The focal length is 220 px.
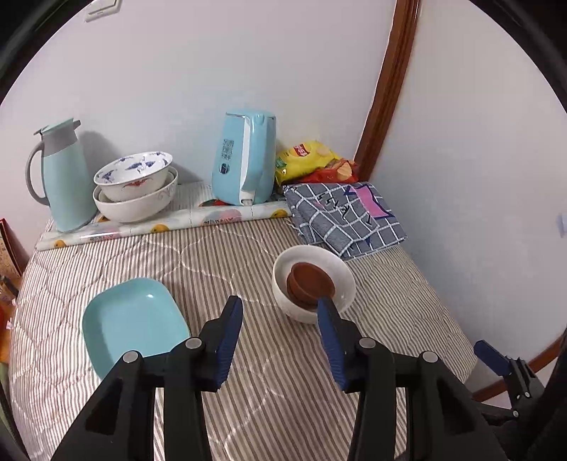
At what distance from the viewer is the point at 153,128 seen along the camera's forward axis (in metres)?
0.395

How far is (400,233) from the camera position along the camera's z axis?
47.0 cm

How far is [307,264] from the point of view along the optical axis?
0.325m

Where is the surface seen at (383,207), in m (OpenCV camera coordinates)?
(0.264, -0.098, 0.506)

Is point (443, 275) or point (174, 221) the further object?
point (443, 275)

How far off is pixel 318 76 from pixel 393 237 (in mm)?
468

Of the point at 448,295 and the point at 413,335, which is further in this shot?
the point at 448,295

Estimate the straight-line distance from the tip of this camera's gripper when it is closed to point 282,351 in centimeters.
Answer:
17.3

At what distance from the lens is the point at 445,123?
38.1 centimetres

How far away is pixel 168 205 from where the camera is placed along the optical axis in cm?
43.7

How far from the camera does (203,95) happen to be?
39.4 cm

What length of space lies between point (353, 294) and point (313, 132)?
1.616 feet

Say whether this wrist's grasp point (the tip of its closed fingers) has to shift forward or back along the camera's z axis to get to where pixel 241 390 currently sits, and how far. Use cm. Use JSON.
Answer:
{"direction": "forward", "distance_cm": 8.9}

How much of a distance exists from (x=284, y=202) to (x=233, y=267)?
7.52 inches

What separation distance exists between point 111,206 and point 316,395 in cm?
43.5

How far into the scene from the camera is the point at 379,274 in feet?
1.342

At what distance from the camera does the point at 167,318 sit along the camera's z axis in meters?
0.249

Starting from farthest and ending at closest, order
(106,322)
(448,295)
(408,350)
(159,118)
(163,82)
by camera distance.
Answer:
(448,295) > (159,118) > (163,82) > (408,350) > (106,322)

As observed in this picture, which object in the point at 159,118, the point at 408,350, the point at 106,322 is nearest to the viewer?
the point at 106,322

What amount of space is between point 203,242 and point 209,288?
101mm

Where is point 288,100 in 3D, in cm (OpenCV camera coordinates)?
(2.1, -38.3, 48.0)

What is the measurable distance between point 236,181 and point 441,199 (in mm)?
526

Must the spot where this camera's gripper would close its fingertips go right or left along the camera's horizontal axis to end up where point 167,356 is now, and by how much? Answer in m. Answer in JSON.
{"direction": "left", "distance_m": 0.042}

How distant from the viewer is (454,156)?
390 millimetres

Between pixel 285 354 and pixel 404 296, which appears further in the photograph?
pixel 404 296

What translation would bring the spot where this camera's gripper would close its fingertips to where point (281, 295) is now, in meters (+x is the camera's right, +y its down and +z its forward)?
(0.002, 0.025, 0.134)

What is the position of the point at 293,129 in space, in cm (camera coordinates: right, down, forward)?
(3.7, -32.6, 54.8)
